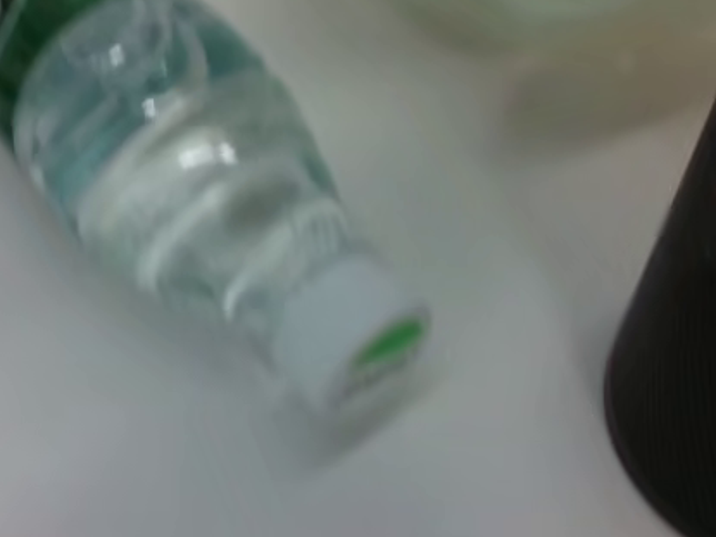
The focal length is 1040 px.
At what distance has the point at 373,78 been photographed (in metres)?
0.30

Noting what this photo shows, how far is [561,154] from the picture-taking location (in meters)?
0.29

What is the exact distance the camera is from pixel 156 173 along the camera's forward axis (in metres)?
0.22

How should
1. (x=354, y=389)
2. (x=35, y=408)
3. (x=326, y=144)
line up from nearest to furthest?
(x=354, y=389) < (x=35, y=408) < (x=326, y=144)

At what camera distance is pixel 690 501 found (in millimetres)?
221

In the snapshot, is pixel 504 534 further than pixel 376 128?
No

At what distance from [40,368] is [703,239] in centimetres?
15.3

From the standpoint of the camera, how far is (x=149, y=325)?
0.26 meters

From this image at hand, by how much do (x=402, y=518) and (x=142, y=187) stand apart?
92 millimetres

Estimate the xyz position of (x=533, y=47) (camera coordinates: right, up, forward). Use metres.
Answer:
(0.051, 0.065, 0.310)

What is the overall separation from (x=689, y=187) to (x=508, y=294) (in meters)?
0.08

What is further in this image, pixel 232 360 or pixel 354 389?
pixel 232 360

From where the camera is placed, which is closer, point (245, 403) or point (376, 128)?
point (245, 403)

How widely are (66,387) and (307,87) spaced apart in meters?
0.11

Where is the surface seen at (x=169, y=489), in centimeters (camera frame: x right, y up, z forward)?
(-4.2, -5.0, 23.3)

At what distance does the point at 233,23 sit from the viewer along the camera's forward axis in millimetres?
316

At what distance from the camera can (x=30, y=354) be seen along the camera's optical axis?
0.25m

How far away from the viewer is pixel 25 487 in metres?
0.23

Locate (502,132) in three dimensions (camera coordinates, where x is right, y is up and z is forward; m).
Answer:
(0.040, 0.038, 0.293)

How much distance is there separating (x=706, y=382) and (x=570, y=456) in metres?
0.05

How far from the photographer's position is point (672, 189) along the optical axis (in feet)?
0.93

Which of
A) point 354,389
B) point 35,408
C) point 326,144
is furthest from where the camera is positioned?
point 326,144

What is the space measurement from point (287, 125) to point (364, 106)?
73 mm
